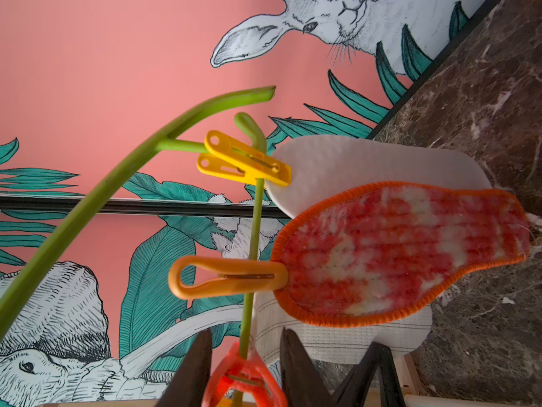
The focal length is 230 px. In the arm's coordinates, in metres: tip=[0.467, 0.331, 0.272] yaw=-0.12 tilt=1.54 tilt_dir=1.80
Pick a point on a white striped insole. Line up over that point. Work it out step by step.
White striped insole: at (343, 338)
Spot straight below the gripper: (244, 339)
Gap right in the picture ≈ -0.095 m, ignoring height (the point only appears right of the landing spot because of the viewpoint)
Gap up in the picture ≈ 0.030 m
Picture right, in the arm's axes = (cos(yaw), sin(yaw)) = (cos(-0.12), sin(-0.12)) = (0.993, -0.120)
Picture up, in the arm's axes = (-sin(yaw), cos(yaw)) = (0.120, 0.993)
Move = gap right × picture right + gap up × picture up = -0.095 × (0.993, -0.120) + 0.030 × (0.120, 0.993) = (-0.091, 0.041) m
Target = tip + move = (0.467, 0.331) + (-0.091, 0.041) = (0.376, 0.372) m
Distance to move = √((-0.091)² + 0.041²) = 0.100 m
Lined up to begin with (within 0.02 m)? 0.100 ≥ 0.02, so no
